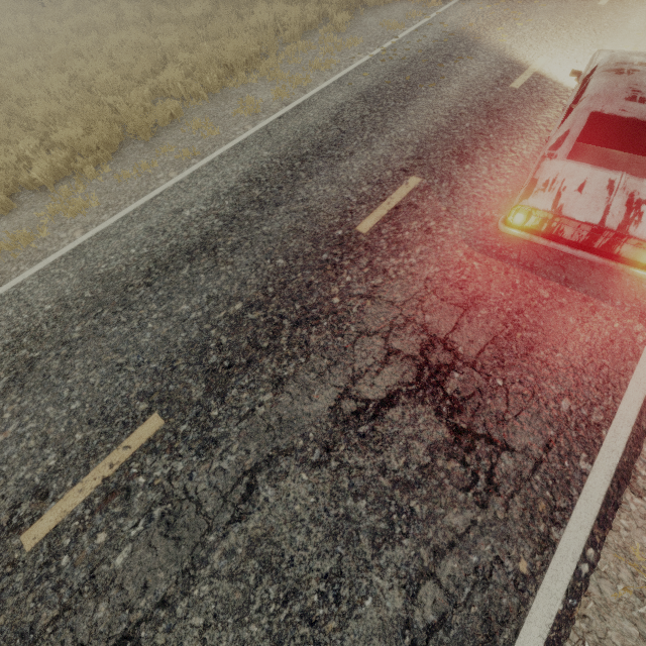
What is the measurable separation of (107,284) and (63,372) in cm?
137

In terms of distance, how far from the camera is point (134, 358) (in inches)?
153

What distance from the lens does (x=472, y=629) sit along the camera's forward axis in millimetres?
2494

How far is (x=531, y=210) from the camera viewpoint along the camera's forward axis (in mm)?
3578

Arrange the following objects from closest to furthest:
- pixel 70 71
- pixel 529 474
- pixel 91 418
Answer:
pixel 529 474, pixel 91 418, pixel 70 71

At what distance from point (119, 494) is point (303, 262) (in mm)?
3278

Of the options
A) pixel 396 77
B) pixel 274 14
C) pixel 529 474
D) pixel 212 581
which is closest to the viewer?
pixel 212 581

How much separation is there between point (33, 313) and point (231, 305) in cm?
283

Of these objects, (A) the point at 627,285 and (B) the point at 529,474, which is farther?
(A) the point at 627,285

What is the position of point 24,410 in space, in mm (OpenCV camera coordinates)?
(-3371, 987, 3650)

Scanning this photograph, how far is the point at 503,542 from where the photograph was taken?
9.04ft

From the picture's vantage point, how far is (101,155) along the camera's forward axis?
6.62m

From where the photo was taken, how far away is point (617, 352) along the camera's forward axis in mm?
3549

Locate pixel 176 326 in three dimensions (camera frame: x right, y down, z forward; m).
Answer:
(-1.85, 0.04, 4.07)

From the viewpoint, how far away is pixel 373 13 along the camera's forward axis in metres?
9.91

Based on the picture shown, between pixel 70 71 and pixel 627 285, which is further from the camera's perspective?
pixel 70 71

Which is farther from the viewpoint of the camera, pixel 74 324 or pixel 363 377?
pixel 74 324

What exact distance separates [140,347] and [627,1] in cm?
1367

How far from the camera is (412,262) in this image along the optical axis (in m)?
4.31

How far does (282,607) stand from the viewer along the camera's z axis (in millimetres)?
2604

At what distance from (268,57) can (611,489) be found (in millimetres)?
11376

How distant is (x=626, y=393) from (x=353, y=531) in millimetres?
3107

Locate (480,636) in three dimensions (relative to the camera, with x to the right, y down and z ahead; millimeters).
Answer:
(1209, 2399, 2473)
